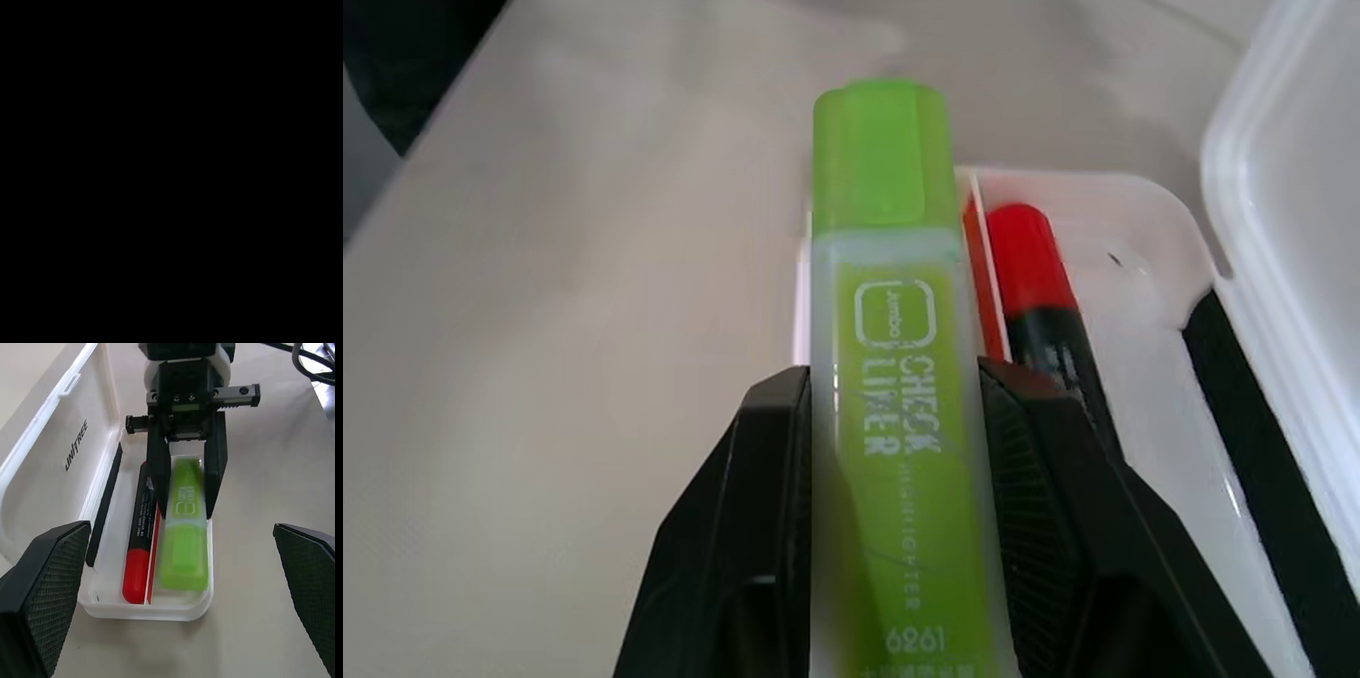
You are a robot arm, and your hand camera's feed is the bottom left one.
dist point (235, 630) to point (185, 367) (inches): 6
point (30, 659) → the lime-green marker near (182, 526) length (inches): 5
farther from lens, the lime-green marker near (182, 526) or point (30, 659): lime-green marker near (182, 526)
